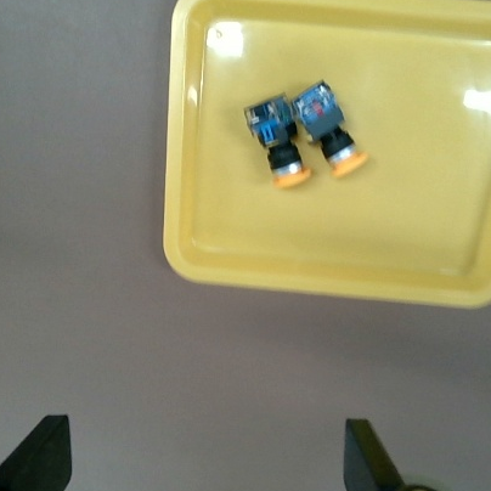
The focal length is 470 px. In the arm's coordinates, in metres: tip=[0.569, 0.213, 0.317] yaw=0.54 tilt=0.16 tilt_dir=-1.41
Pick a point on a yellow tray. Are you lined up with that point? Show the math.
Yellow tray: pixel (446, 83)
Going straight down, the gripper lands at: (246, 236)
Offset right in the image ≈ 0.182 m
Offset up in the image ≈ 0.143 m
Image right, in the arm's axes = (cos(yaw), sin(yaw)) = (cos(0.54), sin(0.54)) = (0.858, 0.514)
Image up, in the arm's axes = (-sin(yaw), cos(yaw)) = (-0.514, 0.858)
Move = offset right × image right + offset up × image up = 0.182 × (0.858, 0.514) + 0.143 × (-0.514, 0.858) = (0.083, 0.216) m
Target = tip + move = (0.569, 0.213) + (0.083, 0.216) = (0.652, 0.429) m
Distance to move = √(0.083² + 0.216²) = 0.231 m
Lined up (within 0.02 m)? 0.231 ≥ 0.02, so no
